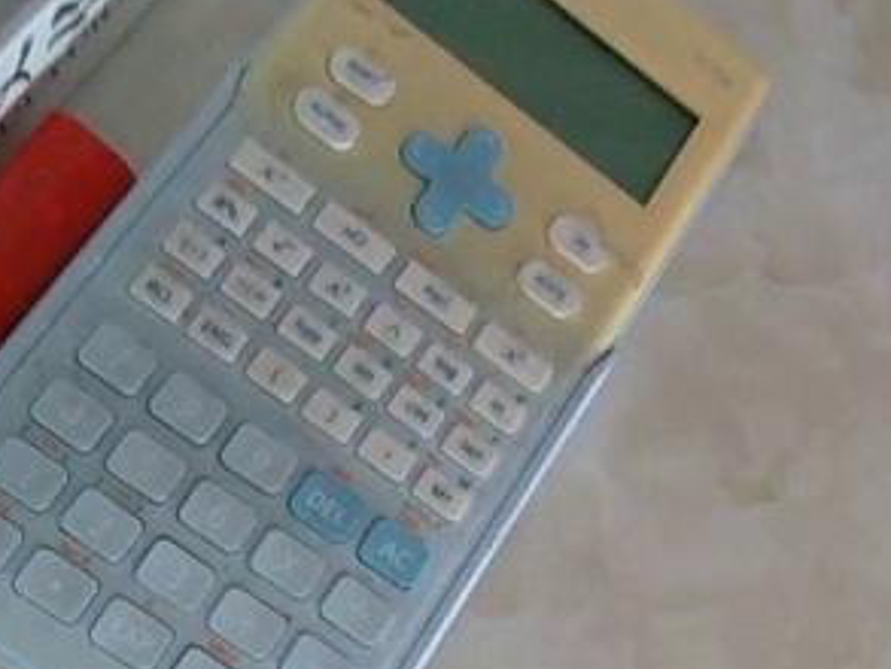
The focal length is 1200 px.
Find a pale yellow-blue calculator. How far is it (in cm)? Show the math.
Location: (217, 503)
Edge pixels: (140, 186), (551, 452)
Size in the image = √((551 − 140)² + (452 − 186)²) = 490 px
Real size ≈ 7.8 cm
Depth = focal length × real size ÷ size in the image = 1200 × 7.8 ÷ 490 = 19.1 cm
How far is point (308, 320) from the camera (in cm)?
18.9
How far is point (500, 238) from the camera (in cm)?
20.3
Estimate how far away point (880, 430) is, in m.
0.24
